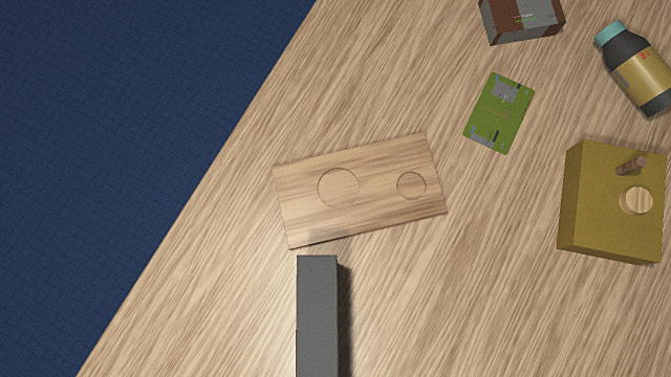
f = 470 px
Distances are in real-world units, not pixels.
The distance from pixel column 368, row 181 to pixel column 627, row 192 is 9.9 in.
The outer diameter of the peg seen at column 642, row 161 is 0.4 in.
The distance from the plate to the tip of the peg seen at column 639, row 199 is 0.4 in.
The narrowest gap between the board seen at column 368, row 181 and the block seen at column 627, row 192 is 4.7 in.
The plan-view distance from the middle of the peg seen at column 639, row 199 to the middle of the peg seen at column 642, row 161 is 1.3 in.
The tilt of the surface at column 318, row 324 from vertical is 90 degrees.
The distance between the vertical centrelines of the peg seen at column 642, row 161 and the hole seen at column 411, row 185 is 8.1 in.
